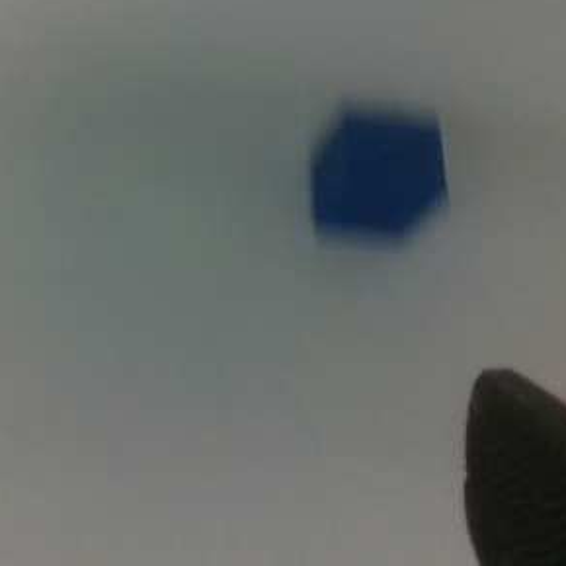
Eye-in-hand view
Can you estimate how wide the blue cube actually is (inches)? 2.7 inches.
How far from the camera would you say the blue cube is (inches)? 16.9 inches.
